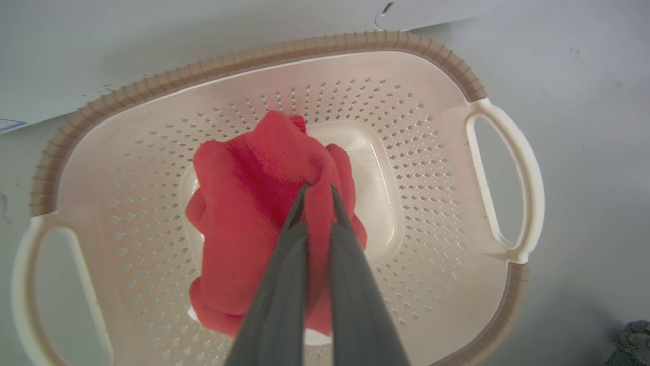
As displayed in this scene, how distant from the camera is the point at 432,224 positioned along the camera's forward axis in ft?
0.892

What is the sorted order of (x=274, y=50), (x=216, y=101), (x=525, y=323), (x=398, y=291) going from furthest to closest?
(x=525, y=323), (x=398, y=291), (x=216, y=101), (x=274, y=50)

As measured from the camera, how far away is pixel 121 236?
191 mm

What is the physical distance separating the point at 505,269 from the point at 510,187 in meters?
0.196

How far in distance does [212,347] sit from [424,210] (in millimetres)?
248

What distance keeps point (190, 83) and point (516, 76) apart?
0.411 meters

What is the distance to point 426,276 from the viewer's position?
258 mm

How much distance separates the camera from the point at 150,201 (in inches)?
8.78

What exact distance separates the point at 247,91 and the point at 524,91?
38.1cm

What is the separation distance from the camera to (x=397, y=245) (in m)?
0.318

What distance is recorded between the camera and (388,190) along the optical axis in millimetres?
324

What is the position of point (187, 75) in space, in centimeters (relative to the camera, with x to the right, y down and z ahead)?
(-8.3, -6.2, 15.2)

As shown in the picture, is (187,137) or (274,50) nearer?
(274,50)

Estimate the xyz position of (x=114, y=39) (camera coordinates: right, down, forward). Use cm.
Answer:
(-14.9, -9.8, 17.3)

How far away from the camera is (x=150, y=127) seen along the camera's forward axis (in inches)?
7.38

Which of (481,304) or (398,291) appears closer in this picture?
(481,304)

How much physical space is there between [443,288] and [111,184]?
0.960 feet

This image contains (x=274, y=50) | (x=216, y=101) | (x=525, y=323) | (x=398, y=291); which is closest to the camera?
(x=274, y=50)

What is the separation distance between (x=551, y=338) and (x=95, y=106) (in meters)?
0.573

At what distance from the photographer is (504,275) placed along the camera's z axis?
7.57 inches

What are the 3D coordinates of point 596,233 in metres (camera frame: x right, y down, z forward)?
(0.402, 0.082, 0.349)

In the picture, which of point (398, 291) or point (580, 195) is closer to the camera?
point (398, 291)

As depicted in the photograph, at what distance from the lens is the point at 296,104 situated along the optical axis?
22.9 cm
